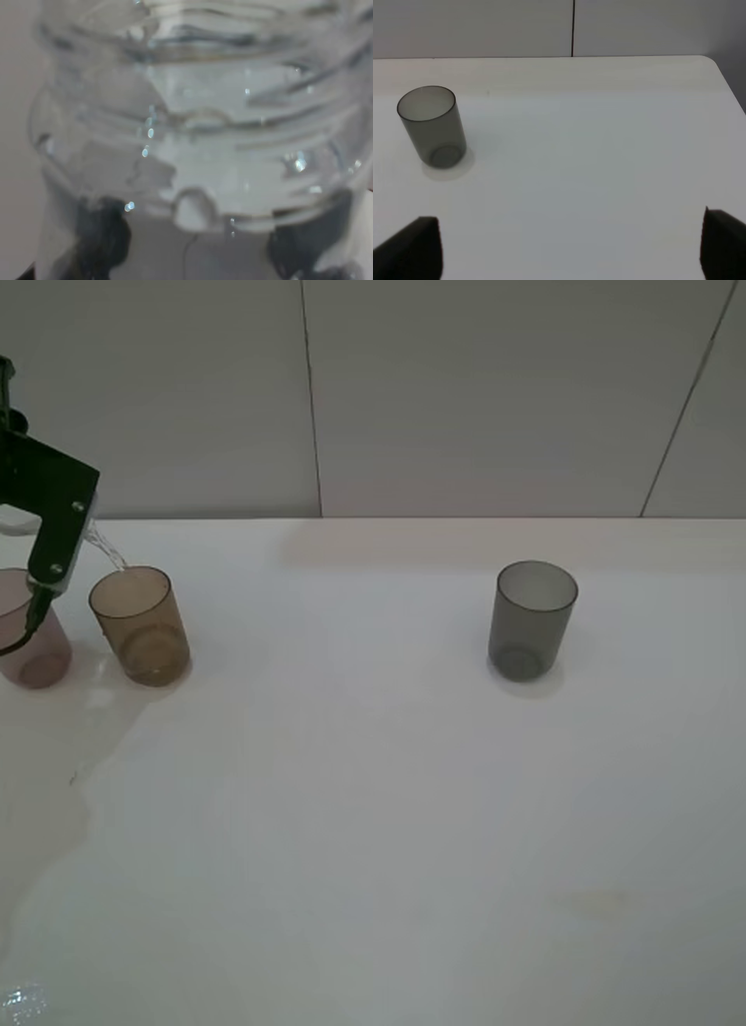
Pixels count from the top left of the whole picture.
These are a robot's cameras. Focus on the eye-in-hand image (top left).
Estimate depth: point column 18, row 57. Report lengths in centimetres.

25.5 centimetres.

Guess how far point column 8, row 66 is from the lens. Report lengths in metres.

0.252 metres.

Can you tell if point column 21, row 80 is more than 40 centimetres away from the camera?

No.

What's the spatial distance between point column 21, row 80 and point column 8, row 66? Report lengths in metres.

0.013 metres.

